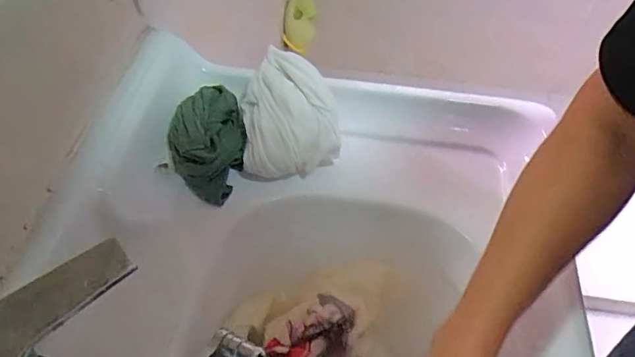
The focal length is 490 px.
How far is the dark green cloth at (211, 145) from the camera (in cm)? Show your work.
Endpoints: (220, 85), (201, 199)
Real size ≈ 12.9 cm
Apparent size = √((220 - 201)² + (199 - 85)²) = 116 px
Depth = focal length · real size / apparent size = 490 · 12.9 / 116 = 54.5 cm
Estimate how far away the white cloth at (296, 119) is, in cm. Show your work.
Endpoints: (271, 44), (271, 179)
Real size ≈ 14.9 cm
Apparent size = 179 - 44 = 135 px
Depth = focal length · real size / apparent size = 490 · 14.9 / 135 = 54.1 cm
